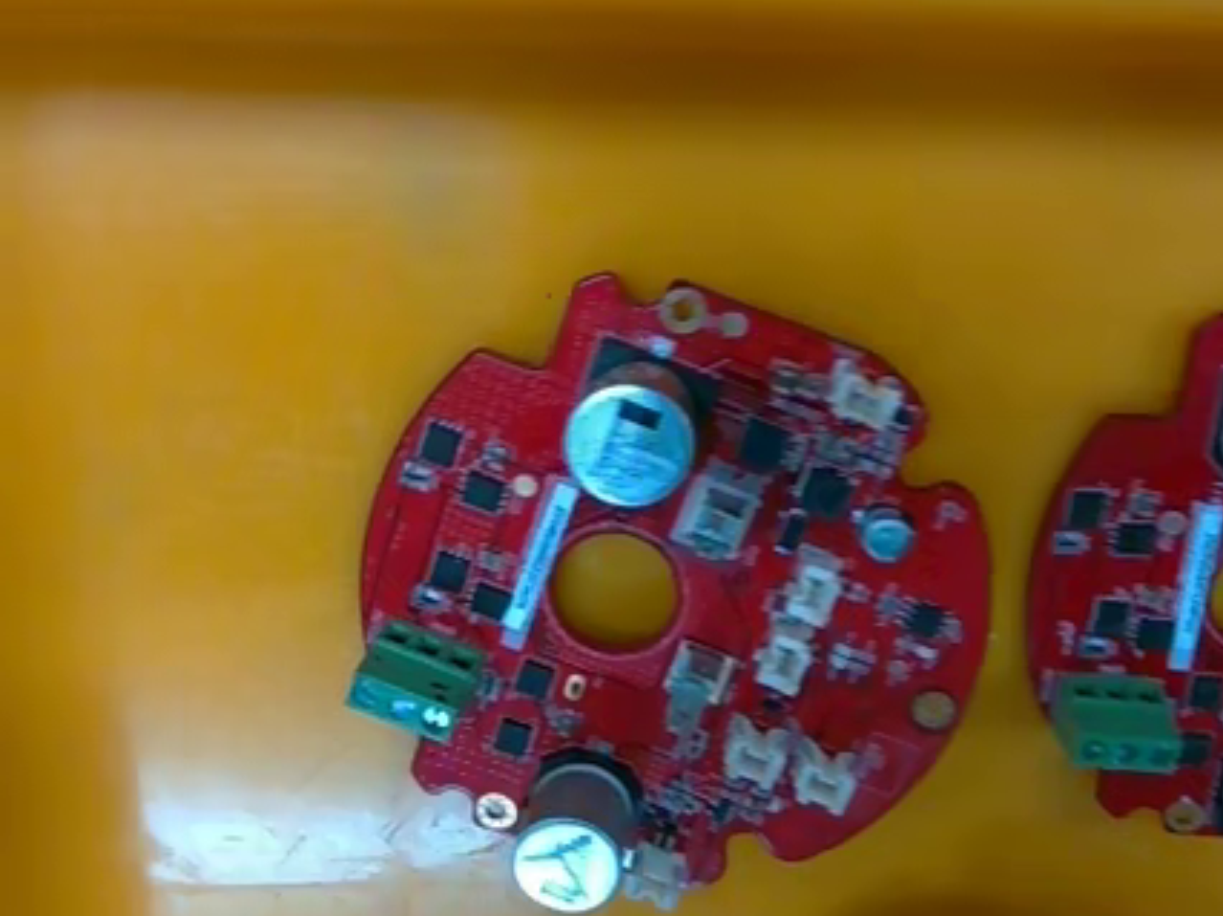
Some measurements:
[request] Grasp planning: width of the green terminal block at x=1098, y=722? [centimeters] Round it.
[reply] 2 centimeters.
[request] Roughly how far is the red circuit board at x=882, y=644 from the green terminal block at x=1098, y=722 in the actual scene? [centimeters] Round it.
[reply] 4 centimeters.
[request] Quick one: depth of the red circuit board at x=882, y=644? [centimeters] Round it.
[reply] 16 centimeters.
[request] Need depth of the green terminal block at x=1098, y=722 from the camera. [centimeters] Round it.
[reply] 17 centimeters.
